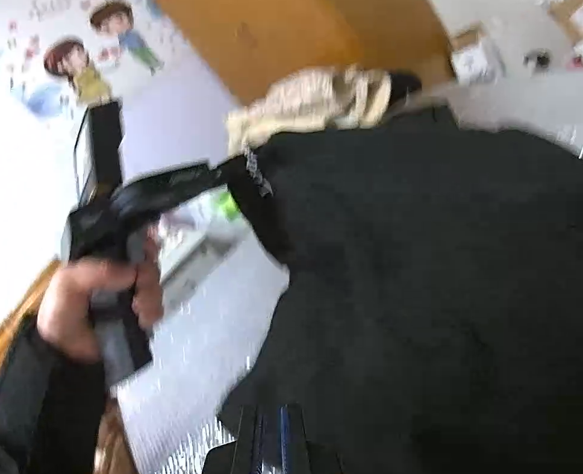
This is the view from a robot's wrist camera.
<question>Quick one: the point at (x=128, y=210) or the point at (x=144, y=147), which is farther out from the camera?</question>
<answer>The point at (x=144, y=147)</answer>
<question>Which one is closer up, the point at (x=293, y=300) or the point at (x=575, y=423)?</question>
<answer>The point at (x=575, y=423)</answer>
<question>How far from the point at (x=144, y=147) is the point at (x=197, y=79) in metres?</question>
<answer>About 0.42 m</answer>
<question>Depth to the point at (x=194, y=77), please. Report lengths in metres.</question>
<answer>About 1.63 m</answer>
<question>Looking at this photo, what's the depth of the point at (x=197, y=79) in metres?</question>
<answer>About 1.64 m</answer>
